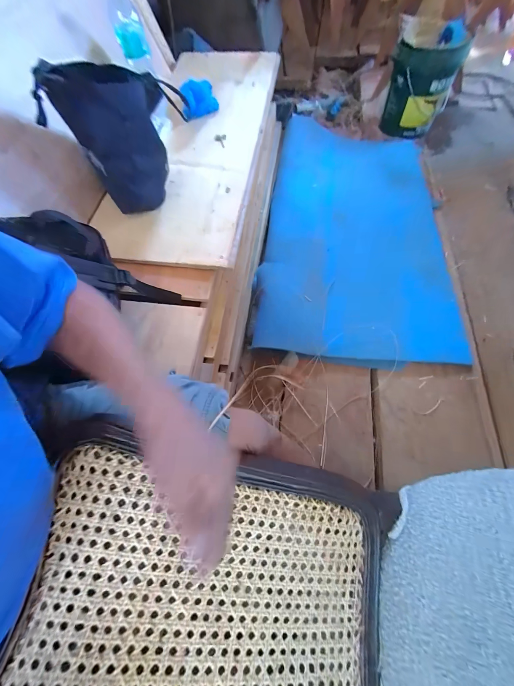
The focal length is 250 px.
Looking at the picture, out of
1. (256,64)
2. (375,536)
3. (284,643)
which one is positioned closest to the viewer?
(284,643)

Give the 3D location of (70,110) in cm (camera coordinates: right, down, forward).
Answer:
(-37.8, -47.2, 48.4)

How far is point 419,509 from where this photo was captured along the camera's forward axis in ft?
1.233

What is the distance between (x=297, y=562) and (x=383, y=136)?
1.879 metres

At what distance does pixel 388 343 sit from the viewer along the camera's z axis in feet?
2.581

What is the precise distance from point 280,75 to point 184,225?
1696 millimetres

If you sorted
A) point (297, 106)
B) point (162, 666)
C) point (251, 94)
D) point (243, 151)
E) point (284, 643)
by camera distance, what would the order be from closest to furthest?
point (162, 666)
point (284, 643)
point (243, 151)
point (251, 94)
point (297, 106)

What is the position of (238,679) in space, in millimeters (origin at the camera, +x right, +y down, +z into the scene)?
(-21, 378, 311)

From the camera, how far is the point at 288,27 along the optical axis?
1520mm

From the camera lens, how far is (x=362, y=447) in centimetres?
72.6

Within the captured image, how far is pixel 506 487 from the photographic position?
310 mm

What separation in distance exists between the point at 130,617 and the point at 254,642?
0.494ft

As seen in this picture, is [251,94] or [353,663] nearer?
[353,663]

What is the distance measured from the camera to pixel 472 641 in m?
0.278

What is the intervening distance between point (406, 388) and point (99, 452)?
77.2cm

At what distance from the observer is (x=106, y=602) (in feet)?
0.970

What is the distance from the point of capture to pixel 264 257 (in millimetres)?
1002

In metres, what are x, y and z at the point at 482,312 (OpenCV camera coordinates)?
(0.759, -0.110, 0.842)

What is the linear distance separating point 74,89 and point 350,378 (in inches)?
35.95

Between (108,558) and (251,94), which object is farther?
(251,94)

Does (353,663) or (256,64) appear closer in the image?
(353,663)

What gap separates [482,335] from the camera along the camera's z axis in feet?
2.690

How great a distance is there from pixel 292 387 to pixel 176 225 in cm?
54.3
